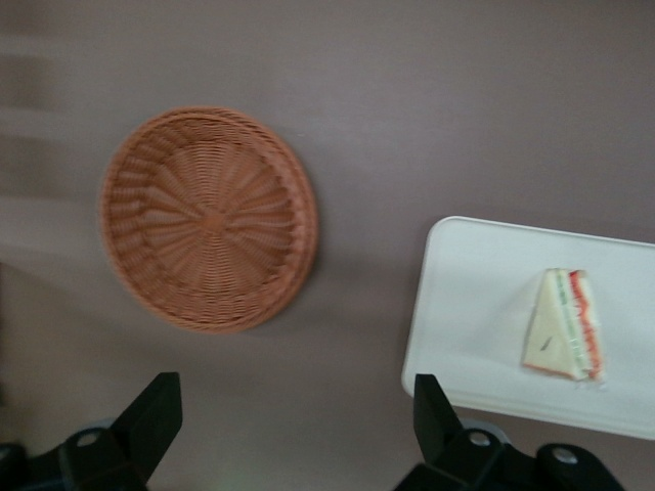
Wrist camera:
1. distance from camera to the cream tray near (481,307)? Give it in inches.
21.3 in
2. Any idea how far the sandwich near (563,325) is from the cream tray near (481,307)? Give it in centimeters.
11.1 cm
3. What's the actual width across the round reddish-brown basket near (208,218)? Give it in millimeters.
289 mm
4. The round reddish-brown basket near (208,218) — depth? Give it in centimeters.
55.0 cm
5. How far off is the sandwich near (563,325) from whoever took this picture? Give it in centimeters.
53.3 cm
